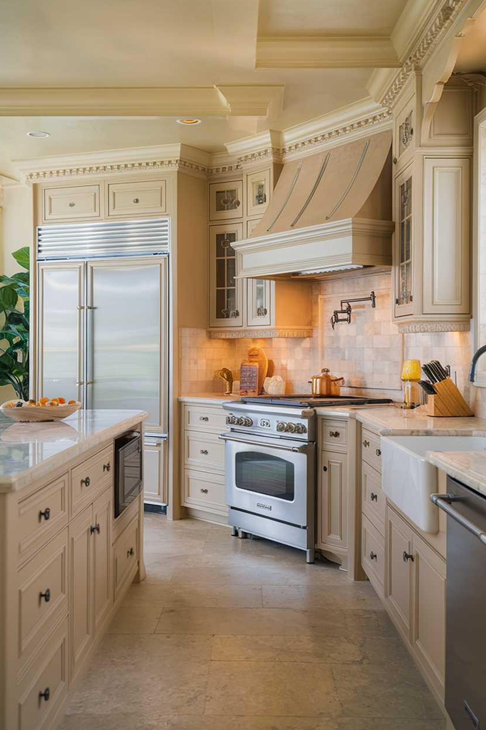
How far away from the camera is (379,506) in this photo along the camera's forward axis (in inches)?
128

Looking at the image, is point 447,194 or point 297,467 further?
point 297,467

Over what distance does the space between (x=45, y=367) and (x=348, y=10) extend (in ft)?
12.5

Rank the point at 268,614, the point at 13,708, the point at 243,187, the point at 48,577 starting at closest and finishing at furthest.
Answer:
the point at 13,708
the point at 48,577
the point at 268,614
the point at 243,187

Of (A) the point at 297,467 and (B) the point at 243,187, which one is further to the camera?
(B) the point at 243,187

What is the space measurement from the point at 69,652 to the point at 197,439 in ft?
9.29

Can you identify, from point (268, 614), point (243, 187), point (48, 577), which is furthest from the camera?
point (243, 187)

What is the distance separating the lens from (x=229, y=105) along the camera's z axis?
13.4ft

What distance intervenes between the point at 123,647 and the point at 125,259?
3.32 meters

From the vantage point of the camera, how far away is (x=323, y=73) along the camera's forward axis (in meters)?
3.66

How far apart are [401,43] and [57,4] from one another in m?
1.74

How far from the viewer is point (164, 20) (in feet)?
10.5

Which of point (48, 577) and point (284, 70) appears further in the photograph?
point (284, 70)

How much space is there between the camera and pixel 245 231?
17.3ft

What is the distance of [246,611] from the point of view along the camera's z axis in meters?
3.27

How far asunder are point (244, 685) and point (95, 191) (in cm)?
424

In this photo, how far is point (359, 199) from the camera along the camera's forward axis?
158 inches

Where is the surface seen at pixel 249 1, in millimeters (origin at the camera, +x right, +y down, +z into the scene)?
(29, -1665, 2933)

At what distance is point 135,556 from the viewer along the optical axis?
11.8 feet

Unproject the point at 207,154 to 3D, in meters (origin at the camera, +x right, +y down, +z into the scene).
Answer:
(-0.30, -1.76, 5.38)

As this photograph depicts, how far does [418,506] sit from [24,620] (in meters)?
1.31

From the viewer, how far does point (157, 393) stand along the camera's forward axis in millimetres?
5266

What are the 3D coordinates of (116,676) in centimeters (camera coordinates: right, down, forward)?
(-51, 126, 263)
